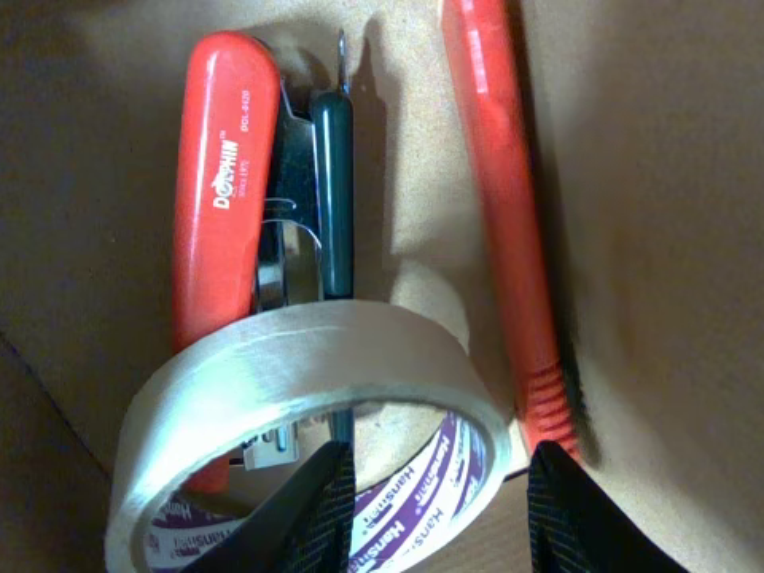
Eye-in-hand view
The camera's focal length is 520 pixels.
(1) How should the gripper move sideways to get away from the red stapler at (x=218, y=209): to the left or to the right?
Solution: right
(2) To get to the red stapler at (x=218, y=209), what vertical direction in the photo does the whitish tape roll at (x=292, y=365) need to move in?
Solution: up
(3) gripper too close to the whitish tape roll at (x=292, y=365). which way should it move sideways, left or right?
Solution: right
